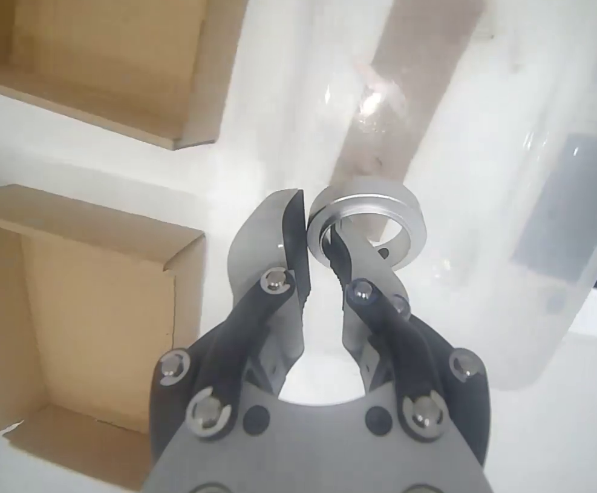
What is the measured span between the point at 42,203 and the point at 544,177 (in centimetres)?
43.4

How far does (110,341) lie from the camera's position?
355 millimetres

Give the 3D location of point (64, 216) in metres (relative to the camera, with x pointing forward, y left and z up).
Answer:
(0.249, 0.197, 0.025)

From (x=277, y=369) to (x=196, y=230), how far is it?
21.3 cm

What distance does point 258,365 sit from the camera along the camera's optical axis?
8.1 centimetres

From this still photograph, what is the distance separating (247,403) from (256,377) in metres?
0.012

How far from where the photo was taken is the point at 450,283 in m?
0.263

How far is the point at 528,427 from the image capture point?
3.565 feet

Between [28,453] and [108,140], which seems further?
[28,453]

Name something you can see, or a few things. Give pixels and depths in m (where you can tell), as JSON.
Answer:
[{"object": "brown cardboard sheet", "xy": [431, 19], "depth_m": 0.185}, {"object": "metal ring", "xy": [415, 240]}]

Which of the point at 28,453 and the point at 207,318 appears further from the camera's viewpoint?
the point at 28,453

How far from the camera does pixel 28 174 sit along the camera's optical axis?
285 mm

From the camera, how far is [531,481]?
1.197m

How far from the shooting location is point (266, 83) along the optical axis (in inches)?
8.70

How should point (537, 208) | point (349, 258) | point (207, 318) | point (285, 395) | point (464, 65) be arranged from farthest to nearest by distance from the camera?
point (285, 395)
point (207, 318)
point (537, 208)
point (464, 65)
point (349, 258)

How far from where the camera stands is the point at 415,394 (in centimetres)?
6.4

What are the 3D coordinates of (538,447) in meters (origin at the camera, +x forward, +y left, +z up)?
(1.120, -0.989, -0.845)

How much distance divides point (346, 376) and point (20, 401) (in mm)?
416
